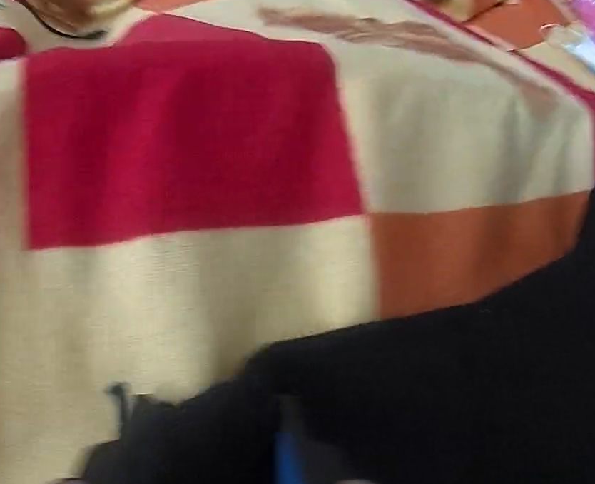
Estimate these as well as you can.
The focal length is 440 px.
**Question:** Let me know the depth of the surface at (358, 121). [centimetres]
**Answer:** 17.1 cm

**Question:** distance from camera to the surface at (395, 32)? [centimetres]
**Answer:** 31.0 cm

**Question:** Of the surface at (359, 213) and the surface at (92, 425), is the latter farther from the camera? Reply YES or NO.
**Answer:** NO

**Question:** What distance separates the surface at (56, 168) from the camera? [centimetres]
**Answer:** 11.9 cm

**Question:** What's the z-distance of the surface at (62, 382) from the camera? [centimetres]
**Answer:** 10.6 cm

